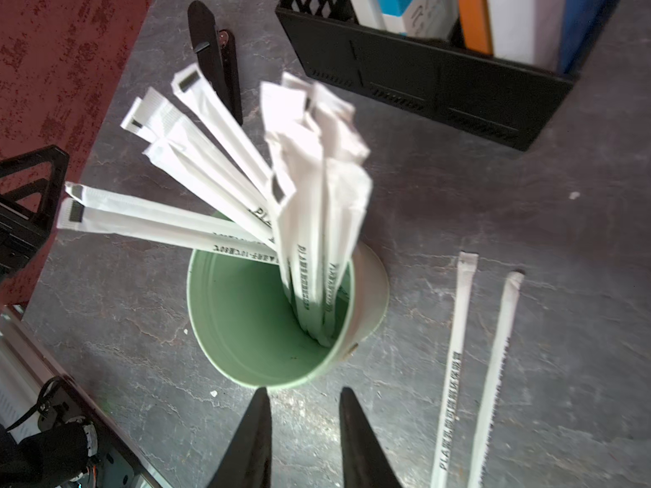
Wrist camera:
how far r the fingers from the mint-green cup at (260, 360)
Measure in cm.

approx. 10 cm

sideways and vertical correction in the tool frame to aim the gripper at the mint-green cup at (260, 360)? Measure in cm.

left by 3 cm; down by 6 cm

